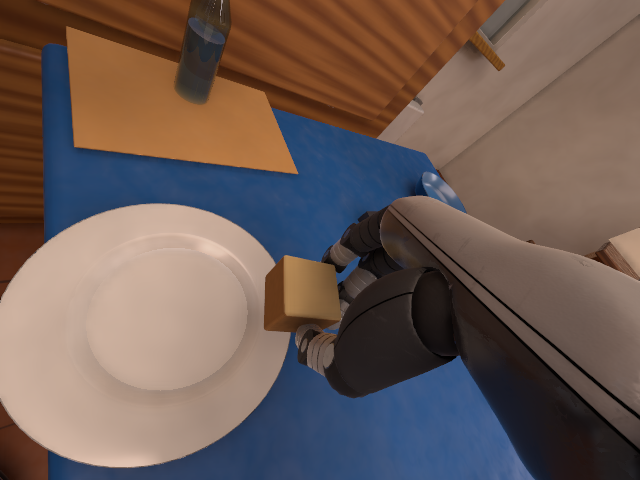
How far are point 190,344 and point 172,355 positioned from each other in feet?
0.066

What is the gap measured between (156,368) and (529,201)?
3.585 meters

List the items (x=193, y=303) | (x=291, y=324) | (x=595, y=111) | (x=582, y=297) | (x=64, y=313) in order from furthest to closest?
(x=595, y=111) → (x=193, y=303) → (x=64, y=313) → (x=291, y=324) → (x=582, y=297)

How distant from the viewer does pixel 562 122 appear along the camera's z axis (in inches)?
103.82

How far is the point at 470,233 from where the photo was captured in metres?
0.100

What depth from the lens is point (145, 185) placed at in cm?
37.1

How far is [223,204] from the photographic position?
1.403ft

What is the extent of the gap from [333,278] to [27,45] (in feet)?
2.476

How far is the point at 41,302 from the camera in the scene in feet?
0.797

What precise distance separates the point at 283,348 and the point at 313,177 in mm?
378

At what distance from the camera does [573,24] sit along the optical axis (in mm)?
2071

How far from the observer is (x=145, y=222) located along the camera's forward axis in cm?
32.9

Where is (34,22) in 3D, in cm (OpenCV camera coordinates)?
(-52.2, -39.7, 49.0)

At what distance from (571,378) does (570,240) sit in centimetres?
354.2

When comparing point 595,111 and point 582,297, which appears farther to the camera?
point 595,111

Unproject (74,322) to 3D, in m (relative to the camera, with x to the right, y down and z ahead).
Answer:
(-0.232, 0.078, 0.253)

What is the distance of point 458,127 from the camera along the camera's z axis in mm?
2808

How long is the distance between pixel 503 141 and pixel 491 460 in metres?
3.433

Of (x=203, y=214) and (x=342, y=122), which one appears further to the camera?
(x=342, y=122)

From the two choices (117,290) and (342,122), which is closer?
(117,290)

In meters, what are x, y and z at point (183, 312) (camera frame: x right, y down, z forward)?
(-0.160, 0.085, 0.315)

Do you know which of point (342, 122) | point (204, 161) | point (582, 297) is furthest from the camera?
point (342, 122)

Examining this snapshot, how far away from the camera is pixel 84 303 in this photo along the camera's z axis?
0.266 meters
